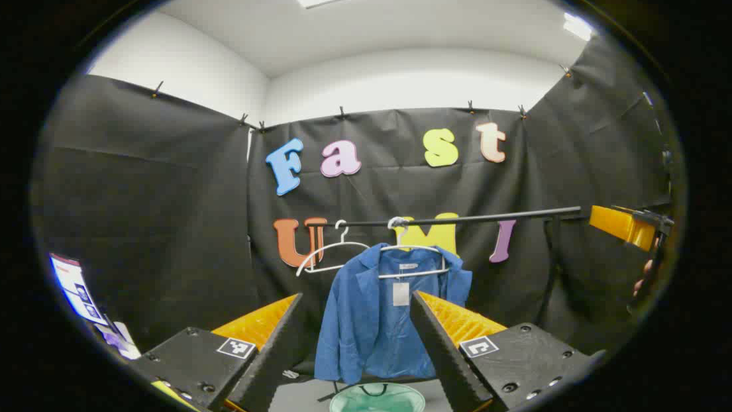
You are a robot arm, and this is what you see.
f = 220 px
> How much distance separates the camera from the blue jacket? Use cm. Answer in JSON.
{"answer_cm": 51.9}
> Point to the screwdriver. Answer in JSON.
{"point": null}
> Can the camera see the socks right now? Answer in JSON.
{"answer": false}
